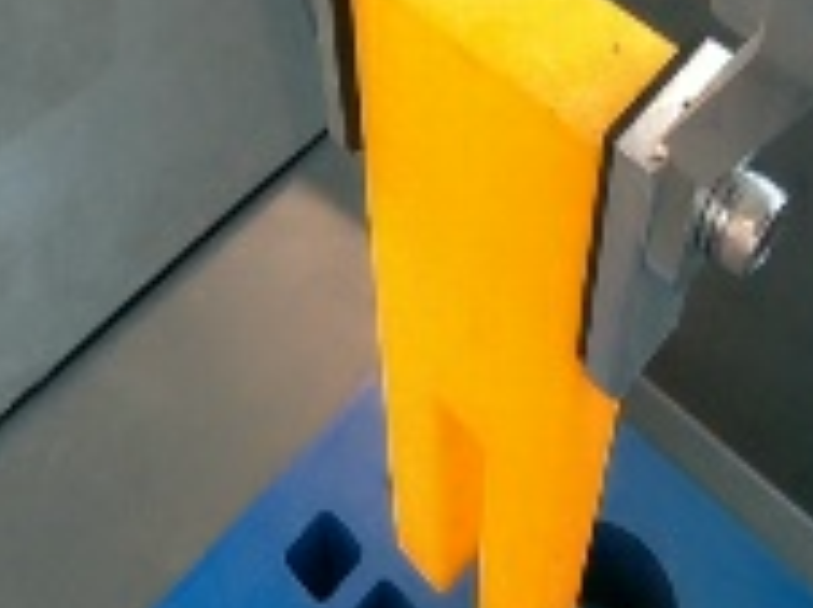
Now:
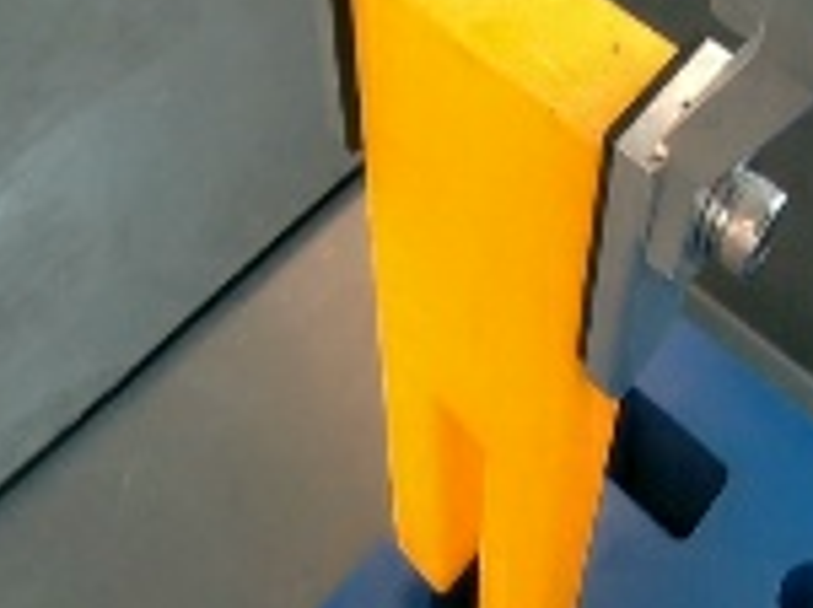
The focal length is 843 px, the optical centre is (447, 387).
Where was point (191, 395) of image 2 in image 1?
[106, 388]
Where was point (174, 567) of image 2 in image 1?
[89, 535]
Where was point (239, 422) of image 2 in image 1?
[148, 411]
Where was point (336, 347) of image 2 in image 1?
[233, 345]
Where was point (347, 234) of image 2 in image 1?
[247, 246]
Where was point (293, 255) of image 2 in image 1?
[199, 265]
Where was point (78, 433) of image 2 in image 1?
[7, 421]
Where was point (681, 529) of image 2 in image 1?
hidden
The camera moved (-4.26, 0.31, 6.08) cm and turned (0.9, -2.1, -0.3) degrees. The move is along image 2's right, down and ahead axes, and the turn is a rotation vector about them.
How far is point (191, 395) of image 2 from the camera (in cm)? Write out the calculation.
Match in image 1: (106, 388)
Lens distortion: small
Corrected for the turn = (106, 388) rotated by (-0.9, 2.1, 0.3) degrees = (141, 399)
Disparity in x = 141 - 191 = -50 px
Pixels from centre = 141 - 447 = -306 px
Depth = (focal length * move right - pixels from centre * move ahead) / disparity = (843 * (-4.26) - (-306) * 6.08) / (-50) = (-3591.18 - (-1860.48)) / (-50) = -1730.7 / (-50) = 34.6 cm
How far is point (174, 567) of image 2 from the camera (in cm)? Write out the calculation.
Match in image 1: (89, 535)
Lens distortion: small, but non-square pixels can throw off triangulation
Estimated depth ≈ 31.2 cm
